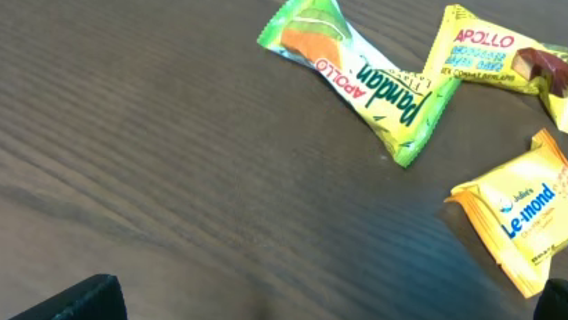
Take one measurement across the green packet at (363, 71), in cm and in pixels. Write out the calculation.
Real span: about 11.8 cm
Edge pixels: (280, 8), (433, 125)
Span in the image = sqrt((433 - 280)^2 + (125 - 8)^2) = 193 px
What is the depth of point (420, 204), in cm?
23.9
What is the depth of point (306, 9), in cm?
26.4
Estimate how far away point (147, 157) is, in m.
0.229
